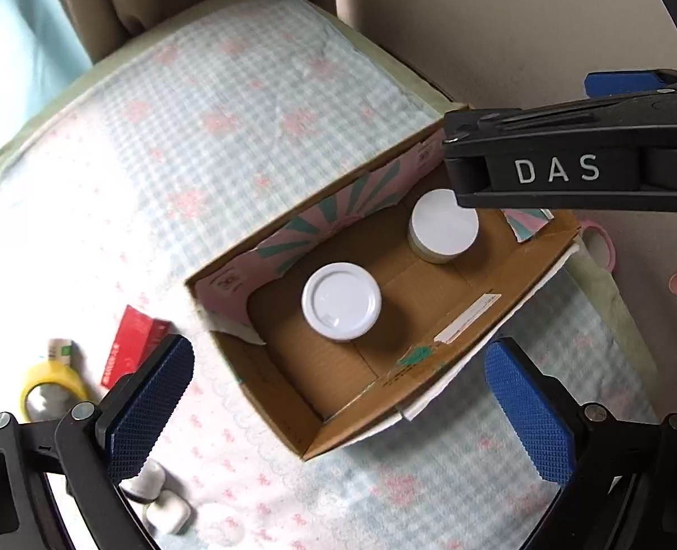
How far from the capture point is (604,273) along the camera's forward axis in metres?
0.377

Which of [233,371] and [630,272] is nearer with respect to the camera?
[233,371]

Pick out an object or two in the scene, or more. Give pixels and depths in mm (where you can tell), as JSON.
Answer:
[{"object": "pink ring", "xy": [603, 242]}, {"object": "small white-green tube", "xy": [59, 350], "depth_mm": 319}, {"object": "open cardboard box", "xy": [454, 346], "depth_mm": 260}, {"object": "red carton", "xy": [133, 354], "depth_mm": 316}, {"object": "yellow tape roll", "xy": [51, 391]}]

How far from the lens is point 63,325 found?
35.5 cm

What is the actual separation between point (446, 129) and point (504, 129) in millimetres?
52

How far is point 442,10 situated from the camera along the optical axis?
464 millimetres

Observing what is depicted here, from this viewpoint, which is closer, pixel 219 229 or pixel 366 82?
pixel 219 229

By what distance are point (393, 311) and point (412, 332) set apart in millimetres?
29

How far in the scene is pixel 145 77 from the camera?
44.0 centimetres

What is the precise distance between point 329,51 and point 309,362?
434mm

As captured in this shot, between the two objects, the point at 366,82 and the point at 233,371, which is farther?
the point at 366,82

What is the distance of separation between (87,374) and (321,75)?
1.688 ft

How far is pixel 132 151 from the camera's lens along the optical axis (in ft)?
1.342

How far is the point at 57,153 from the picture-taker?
411 mm

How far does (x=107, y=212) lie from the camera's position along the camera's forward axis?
1.274 ft

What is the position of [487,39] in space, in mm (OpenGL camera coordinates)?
(251, 386, -439)

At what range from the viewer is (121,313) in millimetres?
360

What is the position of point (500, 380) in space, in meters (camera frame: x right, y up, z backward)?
(0.053, -0.036, -0.102)
